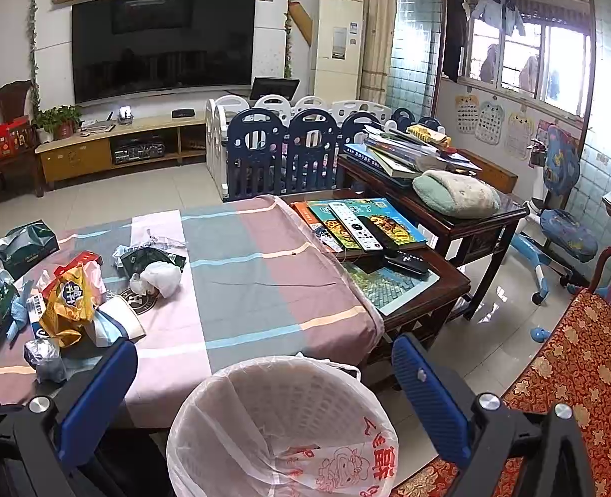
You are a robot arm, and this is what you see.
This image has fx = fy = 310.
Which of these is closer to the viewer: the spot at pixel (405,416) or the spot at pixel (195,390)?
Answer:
spot at pixel (195,390)
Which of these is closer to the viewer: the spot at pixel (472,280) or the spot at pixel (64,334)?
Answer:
spot at pixel (64,334)
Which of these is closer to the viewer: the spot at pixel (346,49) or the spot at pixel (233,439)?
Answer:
spot at pixel (233,439)
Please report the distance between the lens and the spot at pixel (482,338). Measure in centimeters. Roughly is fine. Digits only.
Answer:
113
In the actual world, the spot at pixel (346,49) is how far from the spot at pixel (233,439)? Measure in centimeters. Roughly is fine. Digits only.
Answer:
302
